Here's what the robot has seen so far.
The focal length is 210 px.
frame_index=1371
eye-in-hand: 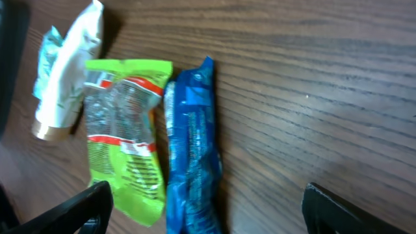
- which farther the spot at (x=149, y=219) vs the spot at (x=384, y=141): the spot at (x=149, y=219)
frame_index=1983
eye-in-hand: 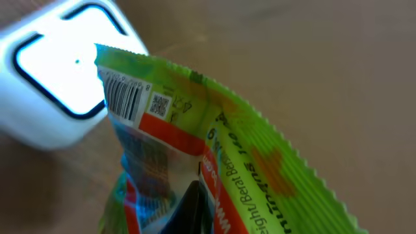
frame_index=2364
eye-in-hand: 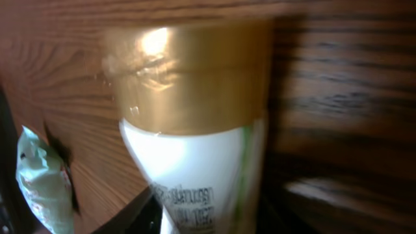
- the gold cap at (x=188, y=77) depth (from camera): 6 centimeters
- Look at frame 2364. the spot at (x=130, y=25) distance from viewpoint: 12 centimeters
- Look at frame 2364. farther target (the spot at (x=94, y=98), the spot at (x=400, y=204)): the spot at (x=94, y=98)
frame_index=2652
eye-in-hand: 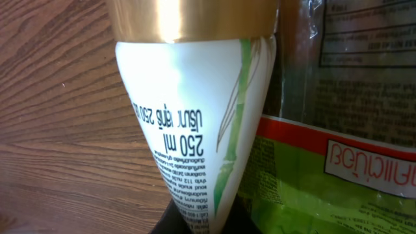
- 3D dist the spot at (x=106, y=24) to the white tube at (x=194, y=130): 14 centimeters
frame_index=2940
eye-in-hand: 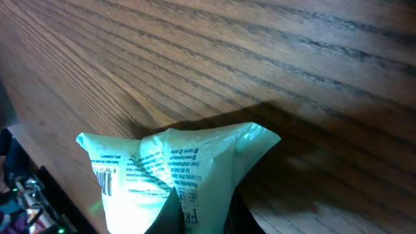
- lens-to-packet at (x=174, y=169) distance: 8 centimeters
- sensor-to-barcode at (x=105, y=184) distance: 11 centimeters
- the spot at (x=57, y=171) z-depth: 36 centimeters
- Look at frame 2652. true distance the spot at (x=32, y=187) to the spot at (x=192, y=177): 39 centimeters
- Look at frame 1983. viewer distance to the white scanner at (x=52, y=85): 17 centimeters
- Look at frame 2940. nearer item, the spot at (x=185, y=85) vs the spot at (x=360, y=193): the spot at (x=360, y=193)
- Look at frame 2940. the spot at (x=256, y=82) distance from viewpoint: 8 centimeters
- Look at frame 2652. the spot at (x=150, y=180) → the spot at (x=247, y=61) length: 17 centimeters
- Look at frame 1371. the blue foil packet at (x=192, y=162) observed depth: 17 centimeters
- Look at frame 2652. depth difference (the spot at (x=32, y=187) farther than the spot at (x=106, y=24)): 17 centimeters
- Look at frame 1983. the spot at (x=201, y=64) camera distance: 28 centimeters
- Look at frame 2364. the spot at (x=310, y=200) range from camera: 8 centimeters
